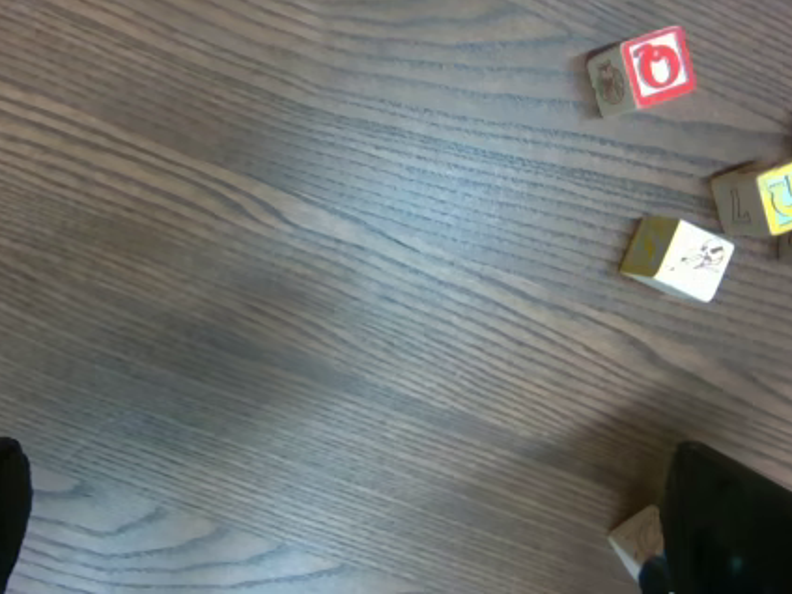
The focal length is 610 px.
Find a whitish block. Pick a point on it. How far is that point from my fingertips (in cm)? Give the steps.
Where the fingertips would meet: pixel (329, 474), depth ≈ 9.5 cm
Whitish block: pixel (677, 256), depth ≈ 27.2 cm
Forward = object depth − fingertip depth = 27.2 − 9.5 = 17.7 cm
Right of the fingertips ≈ 15.5 cm
Down from the fingertips ≈ -3.5 cm
Straight-line distance = √(forward² + right² + down²) = √(17.7² + 15.5² + (-3.5)²) = 23.8 cm
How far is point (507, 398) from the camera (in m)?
0.30
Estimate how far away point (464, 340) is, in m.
0.30
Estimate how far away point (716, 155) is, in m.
0.30
